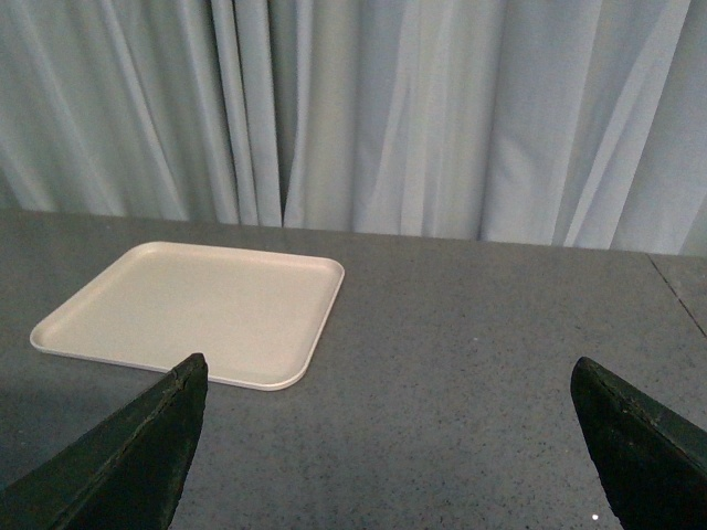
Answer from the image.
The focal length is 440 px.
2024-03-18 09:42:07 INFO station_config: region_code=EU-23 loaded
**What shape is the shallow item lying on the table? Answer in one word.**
Rectangular

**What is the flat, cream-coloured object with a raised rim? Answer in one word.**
Tray

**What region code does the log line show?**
EU-23

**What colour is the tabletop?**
The tabletop is dark grey.

**Which of point (335, 356) and point (340, 72) is at the greater distance from the camera? Tell me briefly.**
Point (340, 72) is farther.

